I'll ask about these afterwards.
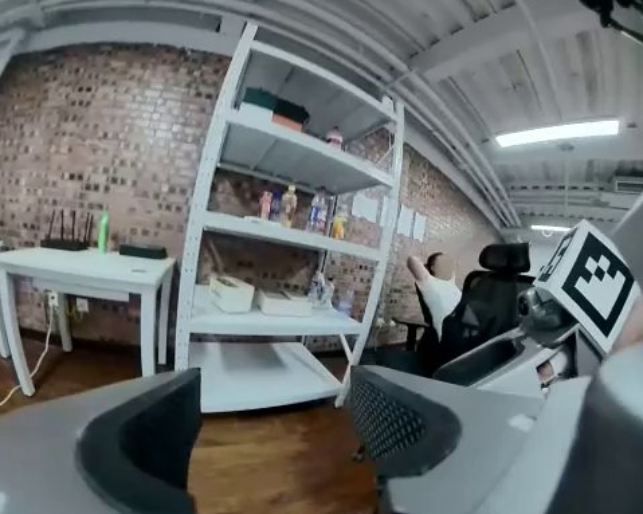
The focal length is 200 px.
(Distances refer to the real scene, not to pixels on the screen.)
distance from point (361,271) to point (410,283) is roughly 0.83 metres
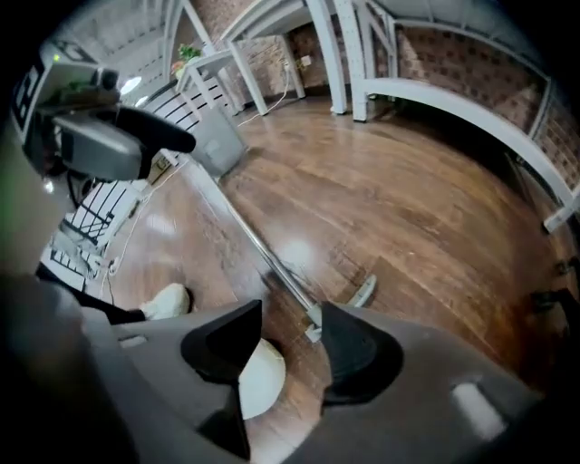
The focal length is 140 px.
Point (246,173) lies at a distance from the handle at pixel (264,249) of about 0.33 metres.
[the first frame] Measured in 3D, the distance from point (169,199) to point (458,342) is 1.86 metres.
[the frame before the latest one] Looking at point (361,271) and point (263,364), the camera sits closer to point (263,364).
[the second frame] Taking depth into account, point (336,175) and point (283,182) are 0.15 metres apart.
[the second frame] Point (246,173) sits 0.46 metres from the camera.
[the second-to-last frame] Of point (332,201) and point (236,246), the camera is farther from point (332,201).
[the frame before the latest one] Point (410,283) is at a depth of 2.37 metres.
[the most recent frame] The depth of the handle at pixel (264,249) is 0.27 metres.
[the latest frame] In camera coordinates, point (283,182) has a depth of 0.37 metres.
